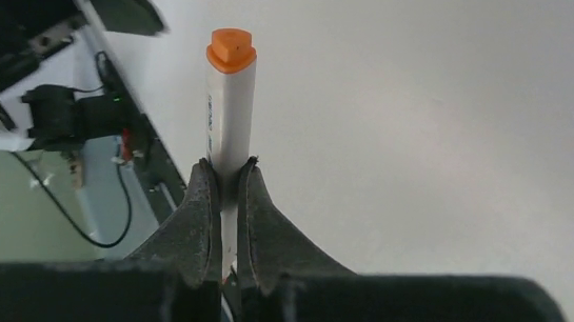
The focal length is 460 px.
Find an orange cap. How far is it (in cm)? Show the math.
Position in the image: (231, 51)
Edge pixels: (206, 51), (255, 51)
Apparent size = 255 − 206 = 49 px
Real size ≈ 1.2 cm
Distance from the camera = focal length × real size ÷ apparent size = 460 × 1.2 ÷ 49 = 11.3 cm
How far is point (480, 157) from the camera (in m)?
0.221
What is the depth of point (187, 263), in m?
0.073
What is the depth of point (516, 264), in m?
0.214
